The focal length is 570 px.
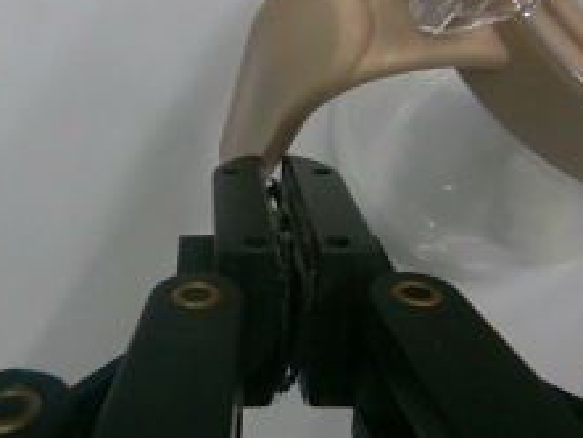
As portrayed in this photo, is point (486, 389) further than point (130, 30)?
No

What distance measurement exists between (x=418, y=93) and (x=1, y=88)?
12.1 centimetres

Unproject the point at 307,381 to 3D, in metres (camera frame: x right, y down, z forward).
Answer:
(0.002, 0.024, 0.087)

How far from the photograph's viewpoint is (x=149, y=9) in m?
0.17

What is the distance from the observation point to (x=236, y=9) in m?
0.17

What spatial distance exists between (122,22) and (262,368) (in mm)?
123

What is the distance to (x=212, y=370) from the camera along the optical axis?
0.06 m

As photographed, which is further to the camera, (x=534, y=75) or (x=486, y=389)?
(x=534, y=75)

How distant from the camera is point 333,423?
5.86 inches

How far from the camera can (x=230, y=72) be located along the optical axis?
0.547 ft

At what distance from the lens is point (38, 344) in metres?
0.14

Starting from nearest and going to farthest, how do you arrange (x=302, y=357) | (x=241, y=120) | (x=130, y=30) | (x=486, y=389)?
(x=486, y=389)
(x=302, y=357)
(x=241, y=120)
(x=130, y=30)

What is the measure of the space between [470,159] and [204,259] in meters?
0.10

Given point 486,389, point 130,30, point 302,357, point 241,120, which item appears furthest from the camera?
point 130,30

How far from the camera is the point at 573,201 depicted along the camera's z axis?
17.0 centimetres

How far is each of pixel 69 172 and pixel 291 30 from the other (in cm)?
8.3

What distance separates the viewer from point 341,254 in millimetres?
84

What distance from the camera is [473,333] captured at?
2.79 inches

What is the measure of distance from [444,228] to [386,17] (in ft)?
0.29

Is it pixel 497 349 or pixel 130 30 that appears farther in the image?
pixel 130 30

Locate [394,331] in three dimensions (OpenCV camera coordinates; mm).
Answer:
(12, 13, 70)

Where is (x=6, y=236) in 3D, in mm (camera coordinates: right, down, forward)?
(-76, 5, 146)

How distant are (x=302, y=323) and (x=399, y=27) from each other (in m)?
0.05
